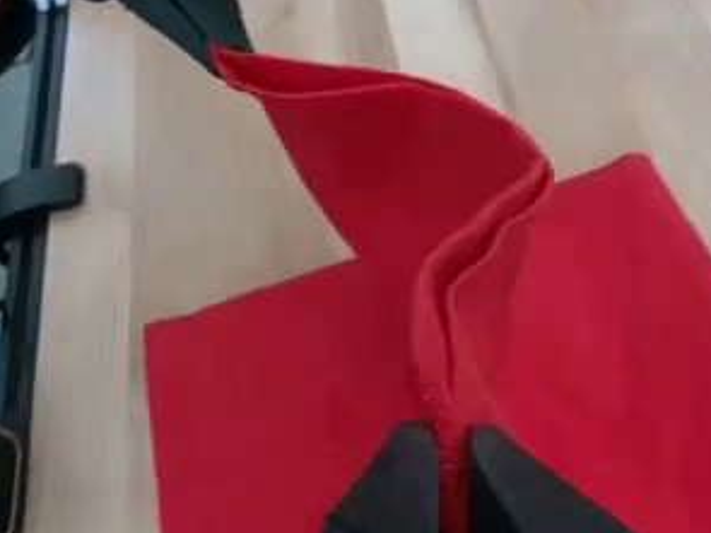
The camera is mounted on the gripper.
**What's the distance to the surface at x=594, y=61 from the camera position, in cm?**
36.3 centimeters

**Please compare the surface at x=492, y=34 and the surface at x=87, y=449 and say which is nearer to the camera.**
the surface at x=87, y=449

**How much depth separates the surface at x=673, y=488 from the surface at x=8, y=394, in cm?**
8.8 centimeters

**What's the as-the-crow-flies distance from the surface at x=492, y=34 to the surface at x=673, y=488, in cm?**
23.4 centimeters

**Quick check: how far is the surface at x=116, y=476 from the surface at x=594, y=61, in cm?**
27.6 centimeters

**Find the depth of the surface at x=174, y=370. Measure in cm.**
32.4 centimeters

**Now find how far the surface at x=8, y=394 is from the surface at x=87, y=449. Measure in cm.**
5.2 centimeters

